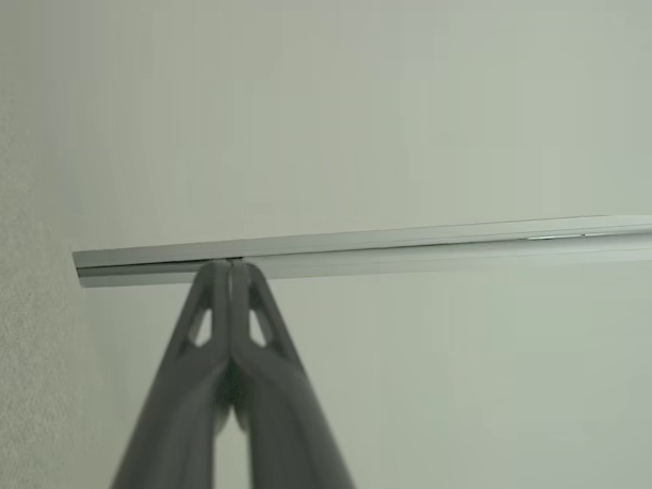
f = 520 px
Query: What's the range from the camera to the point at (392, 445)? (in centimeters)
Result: Looks like 87.3 cm.
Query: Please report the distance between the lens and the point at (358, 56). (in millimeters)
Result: Roughly 644 mm.
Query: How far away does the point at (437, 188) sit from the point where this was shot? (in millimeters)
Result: Around 724 mm.
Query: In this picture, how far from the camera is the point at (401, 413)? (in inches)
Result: 33.5 in.
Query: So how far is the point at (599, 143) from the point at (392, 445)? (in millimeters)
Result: The distance is about 537 mm.
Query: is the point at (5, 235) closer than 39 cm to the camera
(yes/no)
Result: Yes.
